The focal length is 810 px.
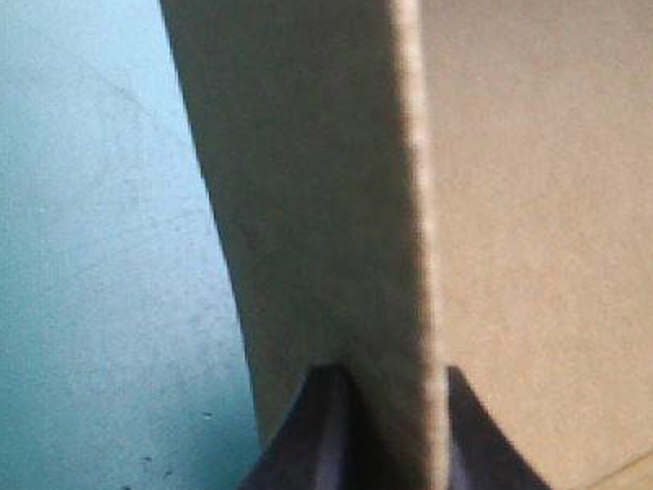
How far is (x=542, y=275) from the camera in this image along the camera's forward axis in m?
0.210

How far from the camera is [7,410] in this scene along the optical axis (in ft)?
1.121

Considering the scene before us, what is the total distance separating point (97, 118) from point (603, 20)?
0.267m

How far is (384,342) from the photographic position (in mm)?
102

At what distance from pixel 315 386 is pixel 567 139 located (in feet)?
0.419

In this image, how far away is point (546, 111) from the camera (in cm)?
20.6

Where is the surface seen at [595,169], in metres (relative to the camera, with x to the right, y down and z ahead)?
(0.072, -0.020, 0.213)

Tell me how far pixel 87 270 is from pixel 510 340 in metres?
0.224

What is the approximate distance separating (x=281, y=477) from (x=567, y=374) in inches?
5.72

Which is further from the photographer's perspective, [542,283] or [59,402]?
[59,402]

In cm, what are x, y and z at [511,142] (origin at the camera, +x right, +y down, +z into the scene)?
(4.7, -2.6, 20.3)

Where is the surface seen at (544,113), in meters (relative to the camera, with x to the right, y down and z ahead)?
(0.057, -0.034, 0.205)

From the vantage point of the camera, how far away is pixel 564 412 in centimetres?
21.4

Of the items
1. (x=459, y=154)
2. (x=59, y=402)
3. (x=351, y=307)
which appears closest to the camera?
(x=351, y=307)

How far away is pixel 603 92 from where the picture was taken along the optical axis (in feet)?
0.691

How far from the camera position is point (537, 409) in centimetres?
21.2

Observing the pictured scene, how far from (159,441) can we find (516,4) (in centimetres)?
23.8

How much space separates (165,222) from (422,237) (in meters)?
0.310

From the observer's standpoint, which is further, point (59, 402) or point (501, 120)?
point (59, 402)

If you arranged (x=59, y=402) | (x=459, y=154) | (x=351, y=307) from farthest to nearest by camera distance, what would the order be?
(x=59, y=402)
(x=459, y=154)
(x=351, y=307)

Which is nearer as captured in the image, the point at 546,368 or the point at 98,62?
the point at 546,368

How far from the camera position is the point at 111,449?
34.4cm

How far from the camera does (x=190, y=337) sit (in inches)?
14.47
